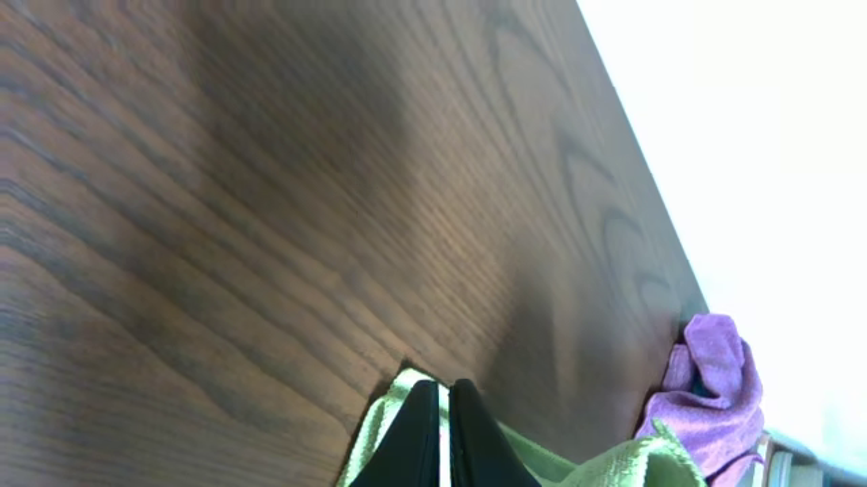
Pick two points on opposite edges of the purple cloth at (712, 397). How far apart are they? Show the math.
Actual size: about 13.5 cm
Edges: (665, 375), (763, 421)
Size in the image = sqrt((763 - 665)^2 + (421 - 375)^2) = 108 px
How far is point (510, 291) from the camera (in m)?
0.29
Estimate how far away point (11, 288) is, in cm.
12.3
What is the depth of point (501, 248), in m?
0.28
